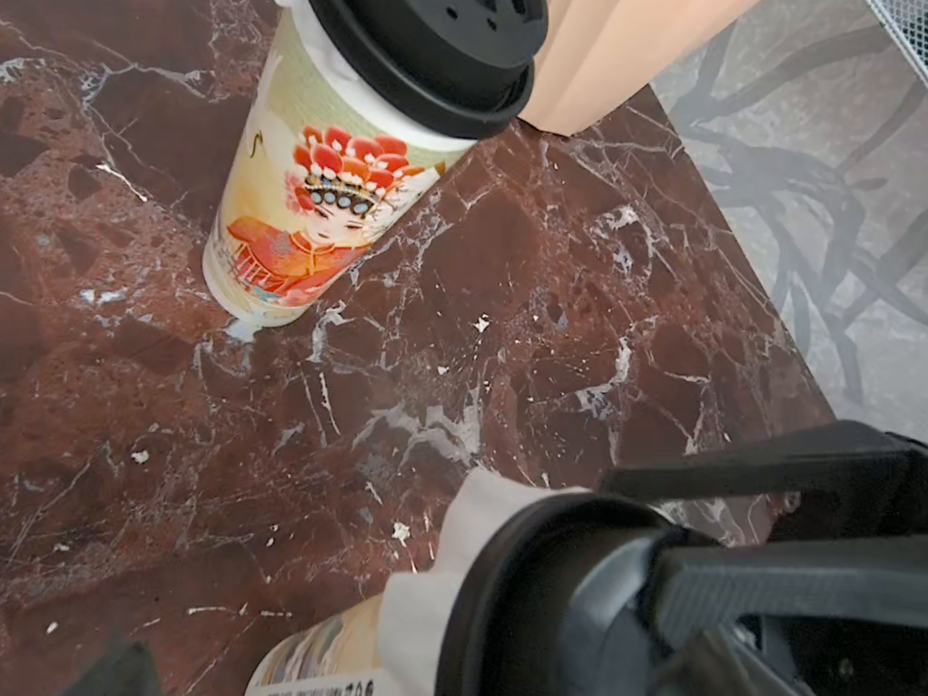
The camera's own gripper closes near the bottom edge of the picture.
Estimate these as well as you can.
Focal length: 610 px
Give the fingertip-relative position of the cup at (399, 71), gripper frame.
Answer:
0.5cm left, 7.0cm up and 12.2cm forward to get there.
